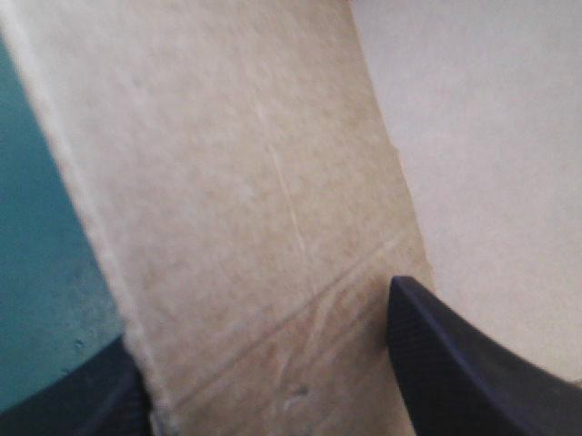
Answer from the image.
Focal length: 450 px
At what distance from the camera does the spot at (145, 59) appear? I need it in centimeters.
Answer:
Roughly 8.7cm from the viewpoint.
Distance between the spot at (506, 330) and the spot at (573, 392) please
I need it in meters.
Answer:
I'd say 0.133m.
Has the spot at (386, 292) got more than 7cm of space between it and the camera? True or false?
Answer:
true
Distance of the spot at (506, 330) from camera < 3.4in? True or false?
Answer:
false
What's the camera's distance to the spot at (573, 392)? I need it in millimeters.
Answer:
About 67mm from the camera.
